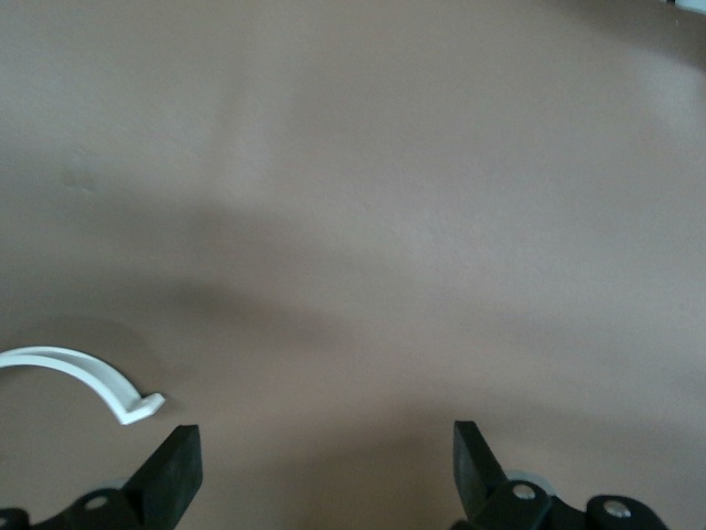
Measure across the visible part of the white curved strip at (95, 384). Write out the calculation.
Physical size ~ 12.1 cm
Opposite edges: (16, 349), (156, 412)
Size in the image = sqrt((156 - 16)**2 + (412 - 349)**2) = 154 px
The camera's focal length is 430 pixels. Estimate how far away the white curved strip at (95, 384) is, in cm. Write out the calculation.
Distance = focal length * physical size / size in the image = 430 * 12.1 / 154 = 33.8 cm
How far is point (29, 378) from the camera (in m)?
0.344
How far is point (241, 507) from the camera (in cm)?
38.0
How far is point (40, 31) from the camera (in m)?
0.313
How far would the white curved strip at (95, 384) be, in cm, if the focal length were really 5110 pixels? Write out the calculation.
Distance = focal length * physical size / size in the image = 5110 * 12.1 / 154 = 401.5 cm
